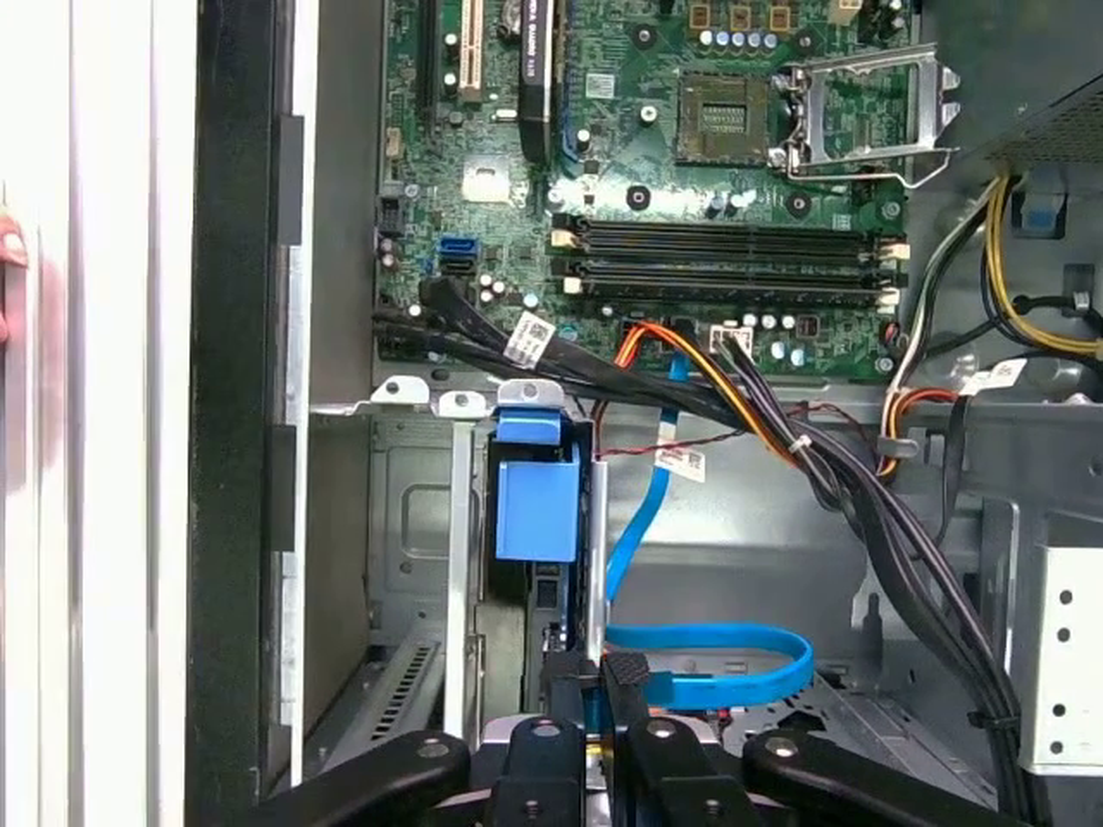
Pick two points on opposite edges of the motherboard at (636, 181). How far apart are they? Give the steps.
Actual size ≈ 24.5 cm
Edges: (384, 171), (905, 192)
Size in pixels = sqrt((905 - 384)^2 + (192 - 171)^2) = 521 px
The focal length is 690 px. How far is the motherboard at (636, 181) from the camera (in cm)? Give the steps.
Distance = focal length * actual size / size in pixels = 690 * 24.5 / 521 = 32.4 cm
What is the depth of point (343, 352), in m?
0.268
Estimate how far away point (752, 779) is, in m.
0.108
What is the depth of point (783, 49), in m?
0.317
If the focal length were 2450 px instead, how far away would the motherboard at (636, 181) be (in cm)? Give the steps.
Distance = focal length * actual size / size in pixels = 2450 * 24.5 / 521 = 115.2 cm
